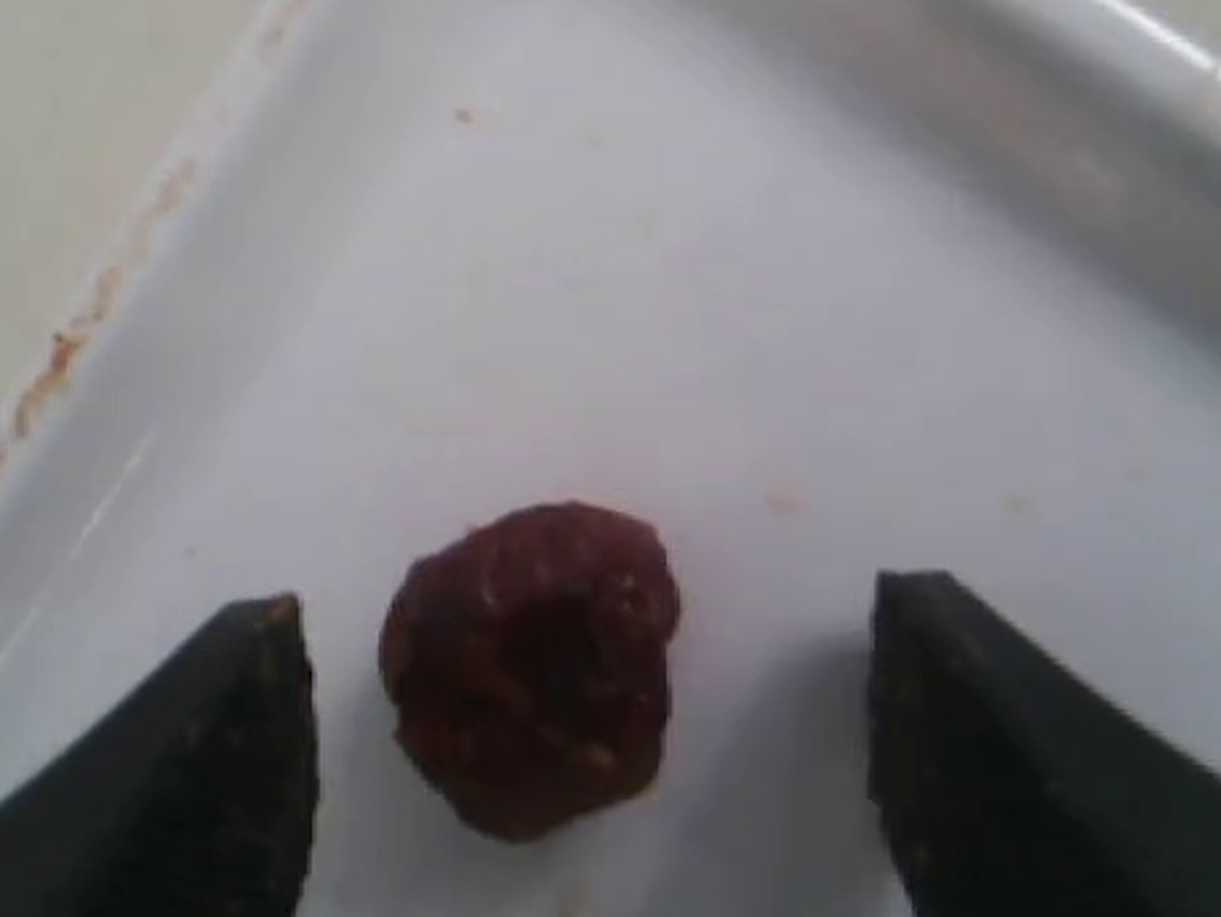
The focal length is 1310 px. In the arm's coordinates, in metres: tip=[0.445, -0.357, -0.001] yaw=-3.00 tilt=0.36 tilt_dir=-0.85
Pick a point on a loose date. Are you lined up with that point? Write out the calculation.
Loose date: pixel (529, 670)
Where the gripper would land: (587, 685)
Offset right in the picture: about -0.004 m
Offset up in the picture: about 0.002 m
Picture right, in the arm's axes = (cos(yaw), sin(yaw)) = (cos(-3.00), sin(-3.00)) = (-0.990, -0.141)
Picture up, in the arm's axes = (-sin(yaw), cos(yaw)) = (0.141, -0.990)
Move = offset right * picture right + offset up * picture up = -0.004 * (-0.990, -0.141) + 0.002 * (0.141, -0.990) = (0.004, -0.001) m
Target = tip + move = (0.445, -0.357) + (0.004, -0.001) = (0.449, -0.358) m
Length of the move = sqrt(0.004^2 + (-0.001)^2) = 0.004 m
Lined up (within 0.02 m)? 0.004 < 0.02, so yes
